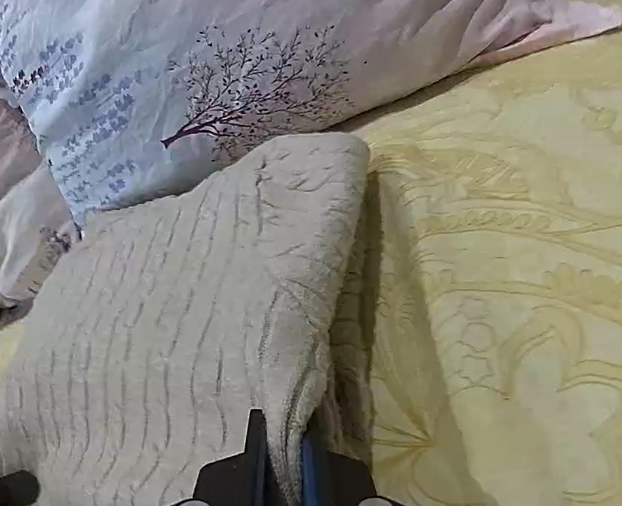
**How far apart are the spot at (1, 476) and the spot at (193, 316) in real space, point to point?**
15.0 cm

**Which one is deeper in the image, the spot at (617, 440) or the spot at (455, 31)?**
the spot at (455, 31)

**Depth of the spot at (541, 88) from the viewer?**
23.3 cm

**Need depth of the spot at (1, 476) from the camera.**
17.9 cm

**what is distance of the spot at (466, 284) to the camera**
17.6 cm

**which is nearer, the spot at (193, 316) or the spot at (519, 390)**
the spot at (519, 390)

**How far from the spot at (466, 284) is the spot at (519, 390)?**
5.2 cm

